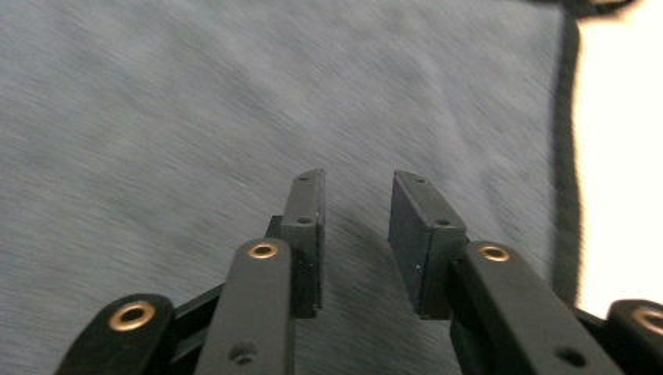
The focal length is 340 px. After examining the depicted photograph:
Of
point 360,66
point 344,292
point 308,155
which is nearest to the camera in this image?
point 344,292

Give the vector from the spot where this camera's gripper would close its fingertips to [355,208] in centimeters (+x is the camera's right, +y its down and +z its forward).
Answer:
(0.1, -0.1, 1.5)

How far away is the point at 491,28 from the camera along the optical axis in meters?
0.181

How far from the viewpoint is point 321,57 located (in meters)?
0.169

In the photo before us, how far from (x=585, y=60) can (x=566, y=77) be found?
19 mm

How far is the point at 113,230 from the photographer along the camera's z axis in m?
0.122

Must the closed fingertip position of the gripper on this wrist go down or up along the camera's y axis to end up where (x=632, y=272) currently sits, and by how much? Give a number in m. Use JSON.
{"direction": "down", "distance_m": 0.022}

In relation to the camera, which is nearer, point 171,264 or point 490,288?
point 490,288

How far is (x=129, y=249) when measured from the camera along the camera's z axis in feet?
0.390

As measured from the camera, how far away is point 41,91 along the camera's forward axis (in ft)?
0.510

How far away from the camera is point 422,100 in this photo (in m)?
0.155

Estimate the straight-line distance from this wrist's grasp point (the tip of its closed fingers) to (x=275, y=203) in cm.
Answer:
3.4

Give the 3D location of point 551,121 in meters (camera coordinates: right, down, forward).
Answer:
(0.098, -0.030, 0.150)

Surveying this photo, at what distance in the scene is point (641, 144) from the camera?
0.147 metres

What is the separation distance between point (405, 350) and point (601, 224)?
88mm

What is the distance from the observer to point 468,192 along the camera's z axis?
0.430ft

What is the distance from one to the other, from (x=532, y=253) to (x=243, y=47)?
15.9 cm

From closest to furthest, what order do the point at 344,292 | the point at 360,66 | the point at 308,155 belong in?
the point at 344,292 → the point at 308,155 → the point at 360,66

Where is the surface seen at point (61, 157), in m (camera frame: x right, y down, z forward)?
(-0.110, -0.013, 0.138)

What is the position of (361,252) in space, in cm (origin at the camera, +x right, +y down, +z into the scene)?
(1.0, 2.0, 10.6)

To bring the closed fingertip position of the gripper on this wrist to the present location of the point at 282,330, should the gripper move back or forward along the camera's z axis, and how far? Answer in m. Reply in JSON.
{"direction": "back", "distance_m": 0.060}

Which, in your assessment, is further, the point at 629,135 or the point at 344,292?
the point at 629,135

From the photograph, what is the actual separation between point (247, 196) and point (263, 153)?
0.79 inches

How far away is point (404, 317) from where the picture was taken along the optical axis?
10.7 cm

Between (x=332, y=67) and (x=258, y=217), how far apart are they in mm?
85

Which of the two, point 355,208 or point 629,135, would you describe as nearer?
point 355,208

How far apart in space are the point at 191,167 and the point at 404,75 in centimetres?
10.6
